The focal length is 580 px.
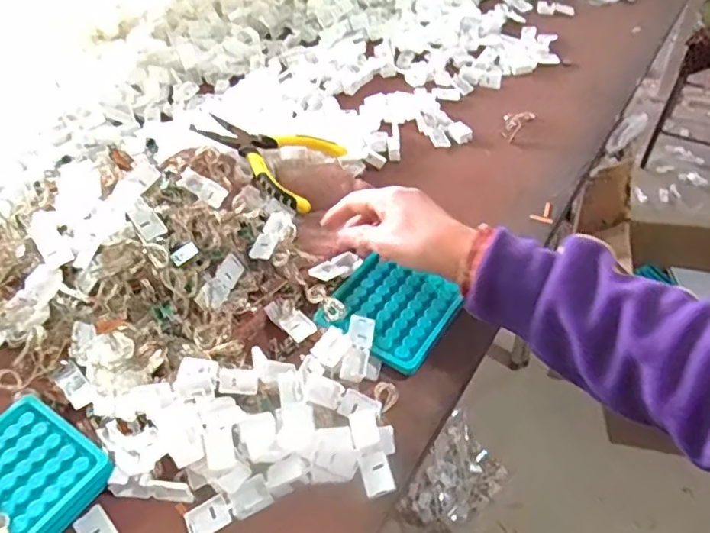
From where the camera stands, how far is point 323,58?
800 millimetres

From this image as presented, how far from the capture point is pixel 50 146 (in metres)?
0.68

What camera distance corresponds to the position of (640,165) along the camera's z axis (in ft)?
5.97

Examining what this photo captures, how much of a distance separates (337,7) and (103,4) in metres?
0.35

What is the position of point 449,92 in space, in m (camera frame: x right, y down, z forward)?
(0.122, -0.225, 0.747)

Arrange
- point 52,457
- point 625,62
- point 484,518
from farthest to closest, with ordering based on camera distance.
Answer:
1. point 484,518
2. point 625,62
3. point 52,457

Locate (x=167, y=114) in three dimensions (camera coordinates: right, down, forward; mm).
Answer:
(-238, -193, 734)

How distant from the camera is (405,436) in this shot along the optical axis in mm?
414

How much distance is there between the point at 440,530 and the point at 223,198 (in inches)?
31.77

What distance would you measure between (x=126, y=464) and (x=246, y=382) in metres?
0.09

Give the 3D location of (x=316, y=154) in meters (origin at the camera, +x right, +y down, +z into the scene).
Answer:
(-0.041, -0.118, 0.611)

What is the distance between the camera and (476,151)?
66.0 cm

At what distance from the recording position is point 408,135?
26.86 inches

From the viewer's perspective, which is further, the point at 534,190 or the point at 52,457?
the point at 534,190

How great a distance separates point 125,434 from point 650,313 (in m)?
0.35

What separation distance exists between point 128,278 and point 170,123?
299 mm

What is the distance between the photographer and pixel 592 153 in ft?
2.12

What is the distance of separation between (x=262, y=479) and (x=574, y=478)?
2.929 feet

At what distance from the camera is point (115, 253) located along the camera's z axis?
18.33 inches

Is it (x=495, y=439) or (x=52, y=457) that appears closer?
(x=52, y=457)

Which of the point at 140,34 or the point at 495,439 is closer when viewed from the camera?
the point at 140,34

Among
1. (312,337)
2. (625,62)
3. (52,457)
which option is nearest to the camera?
(52,457)

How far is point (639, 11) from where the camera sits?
0.90m
